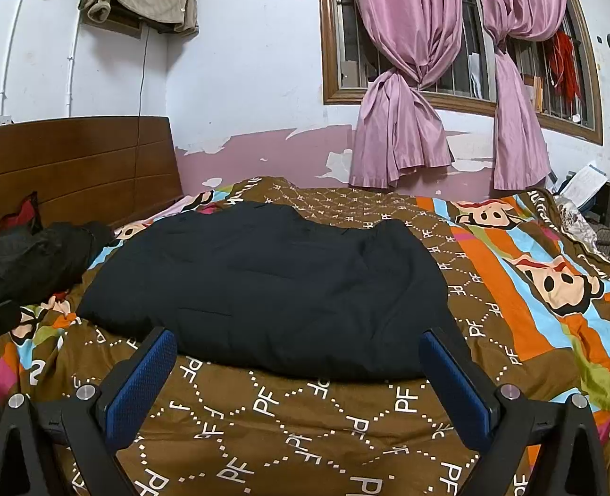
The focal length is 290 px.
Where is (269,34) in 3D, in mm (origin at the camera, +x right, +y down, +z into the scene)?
(-176, -1093, 1182)

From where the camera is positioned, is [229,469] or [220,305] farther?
[220,305]

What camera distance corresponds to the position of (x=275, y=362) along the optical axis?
11.86 inches

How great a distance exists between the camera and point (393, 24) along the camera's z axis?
1039 millimetres

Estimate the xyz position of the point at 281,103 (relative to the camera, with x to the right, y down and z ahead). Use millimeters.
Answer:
(-114, -714, 1310)

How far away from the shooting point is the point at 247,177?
4.836 ft

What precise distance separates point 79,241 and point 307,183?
3.543 feet

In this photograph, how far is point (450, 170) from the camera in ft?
4.167

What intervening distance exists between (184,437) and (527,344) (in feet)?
1.501

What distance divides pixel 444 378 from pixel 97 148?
49.78 inches

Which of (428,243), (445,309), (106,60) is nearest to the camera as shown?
(445,309)

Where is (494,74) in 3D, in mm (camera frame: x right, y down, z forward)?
(983, -884, 1053)

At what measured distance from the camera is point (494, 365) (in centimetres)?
29.1

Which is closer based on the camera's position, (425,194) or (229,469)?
(229,469)

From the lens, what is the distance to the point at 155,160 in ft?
4.126

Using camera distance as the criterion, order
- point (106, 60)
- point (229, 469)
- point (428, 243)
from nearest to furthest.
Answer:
1. point (229, 469)
2. point (428, 243)
3. point (106, 60)

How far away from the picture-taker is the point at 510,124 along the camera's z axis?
1.062 m

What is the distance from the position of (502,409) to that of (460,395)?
16 millimetres

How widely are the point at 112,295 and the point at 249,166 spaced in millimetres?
1220

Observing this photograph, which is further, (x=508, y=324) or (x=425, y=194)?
(x=425, y=194)

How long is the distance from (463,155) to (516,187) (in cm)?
32.2

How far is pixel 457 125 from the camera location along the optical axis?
3.884ft

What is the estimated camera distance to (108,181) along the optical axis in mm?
963
